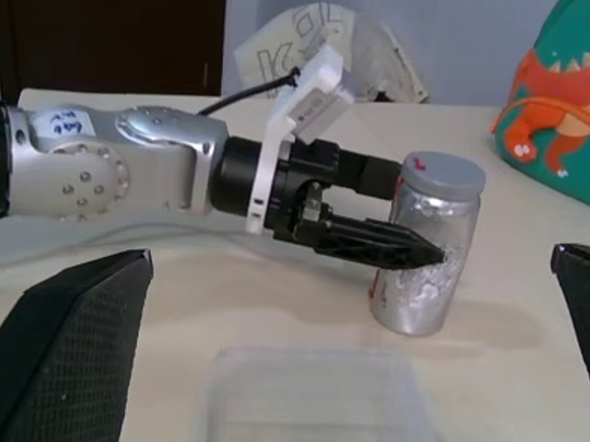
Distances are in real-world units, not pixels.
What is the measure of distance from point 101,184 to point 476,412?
240 millimetres

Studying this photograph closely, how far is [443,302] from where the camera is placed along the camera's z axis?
37.1 cm

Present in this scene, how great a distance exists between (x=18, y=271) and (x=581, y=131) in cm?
52.7

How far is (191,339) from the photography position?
0.344 metres

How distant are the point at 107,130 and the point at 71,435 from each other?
0.276 meters

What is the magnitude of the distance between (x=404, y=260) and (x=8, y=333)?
291 mm

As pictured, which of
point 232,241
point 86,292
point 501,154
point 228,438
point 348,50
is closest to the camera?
point 86,292

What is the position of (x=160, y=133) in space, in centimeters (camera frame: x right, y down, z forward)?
(-7.4, -4.9, 33.1)

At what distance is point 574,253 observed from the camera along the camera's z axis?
0.095 meters

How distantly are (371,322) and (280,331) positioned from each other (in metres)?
0.062

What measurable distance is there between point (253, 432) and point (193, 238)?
0.182 m

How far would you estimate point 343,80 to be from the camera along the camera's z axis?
12.25 inches

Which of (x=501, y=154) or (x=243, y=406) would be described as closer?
(x=243, y=406)

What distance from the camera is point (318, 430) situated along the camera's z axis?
29.9 centimetres

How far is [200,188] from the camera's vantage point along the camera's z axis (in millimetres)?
342

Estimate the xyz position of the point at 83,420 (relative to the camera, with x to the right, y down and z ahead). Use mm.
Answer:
(-26, 25, 74)

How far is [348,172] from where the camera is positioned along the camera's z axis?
377 mm

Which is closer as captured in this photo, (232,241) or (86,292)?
(86,292)

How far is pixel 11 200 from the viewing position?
312mm

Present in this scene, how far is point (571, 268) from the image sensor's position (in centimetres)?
9.6

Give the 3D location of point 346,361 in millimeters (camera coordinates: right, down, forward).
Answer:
(29, 78, 329)

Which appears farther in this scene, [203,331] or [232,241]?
[232,241]

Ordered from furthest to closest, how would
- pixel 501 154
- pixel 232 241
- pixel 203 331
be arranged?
pixel 501 154, pixel 232 241, pixel 203 331
